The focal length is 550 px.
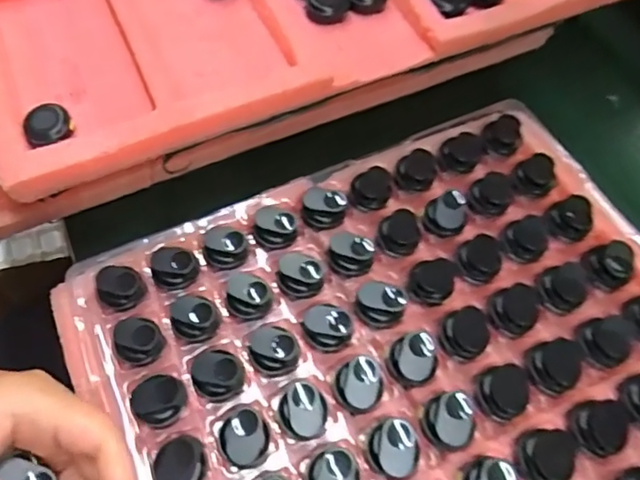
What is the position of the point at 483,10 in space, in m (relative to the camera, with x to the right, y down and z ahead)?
(0.111, -0.160, 0.394)

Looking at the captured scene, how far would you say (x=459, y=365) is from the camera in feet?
1.126

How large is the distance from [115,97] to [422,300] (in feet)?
0.774

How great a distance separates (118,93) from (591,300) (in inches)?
12.93

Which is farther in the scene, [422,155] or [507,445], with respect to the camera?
[422,155]

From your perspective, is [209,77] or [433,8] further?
[433,8]

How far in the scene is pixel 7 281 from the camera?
24.36 inches

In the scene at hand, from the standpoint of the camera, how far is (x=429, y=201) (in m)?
0.395

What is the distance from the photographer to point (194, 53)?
357mm

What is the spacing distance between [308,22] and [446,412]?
0.880 feet

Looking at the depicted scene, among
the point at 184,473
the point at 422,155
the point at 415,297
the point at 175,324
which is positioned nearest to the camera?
the point at 184,473

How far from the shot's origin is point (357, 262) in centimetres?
36.5

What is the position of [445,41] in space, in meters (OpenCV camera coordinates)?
(0.082, -0.135, 0.382)

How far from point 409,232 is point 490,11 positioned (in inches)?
6.44

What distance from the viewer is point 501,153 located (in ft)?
1.378

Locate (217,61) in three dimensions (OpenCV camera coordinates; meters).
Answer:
(-0.069, -0.120, 0.356)

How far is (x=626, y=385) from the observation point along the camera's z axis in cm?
35.3

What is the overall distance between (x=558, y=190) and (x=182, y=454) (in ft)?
0.985

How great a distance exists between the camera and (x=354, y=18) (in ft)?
1.297

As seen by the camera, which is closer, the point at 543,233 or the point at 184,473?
the point at 184,473

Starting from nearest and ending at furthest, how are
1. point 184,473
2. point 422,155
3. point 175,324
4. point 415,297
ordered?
point 184,473 < point 175,324 < point 415,297 < point 422,155

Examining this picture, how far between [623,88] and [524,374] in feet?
1.963

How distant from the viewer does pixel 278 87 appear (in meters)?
0.341
